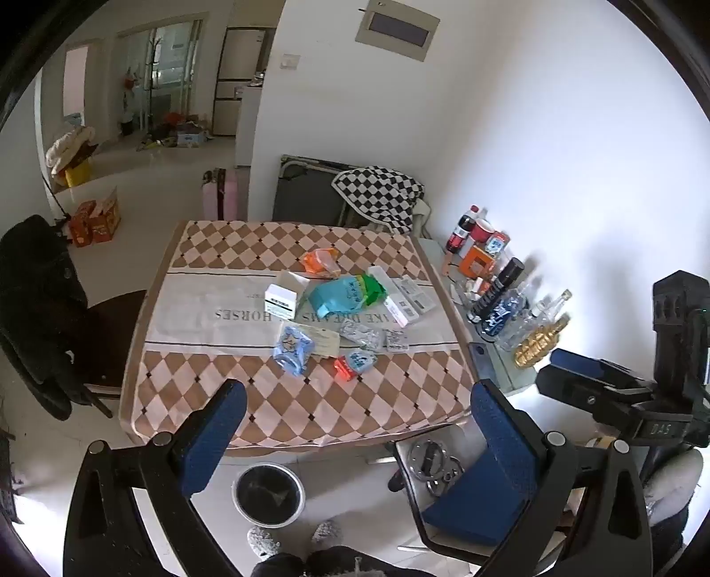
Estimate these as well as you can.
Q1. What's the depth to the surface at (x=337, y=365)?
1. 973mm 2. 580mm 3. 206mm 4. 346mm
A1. 2.

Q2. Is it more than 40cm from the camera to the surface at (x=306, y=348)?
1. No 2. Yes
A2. 2.

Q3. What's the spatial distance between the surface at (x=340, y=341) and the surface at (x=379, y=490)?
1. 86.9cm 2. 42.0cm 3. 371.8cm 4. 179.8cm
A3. 1.

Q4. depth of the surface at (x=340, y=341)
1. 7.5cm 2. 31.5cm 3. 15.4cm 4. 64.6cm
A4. 4.

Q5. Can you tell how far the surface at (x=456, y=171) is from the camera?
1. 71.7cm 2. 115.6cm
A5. 2.

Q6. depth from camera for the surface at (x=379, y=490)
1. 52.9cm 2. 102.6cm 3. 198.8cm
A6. 2.

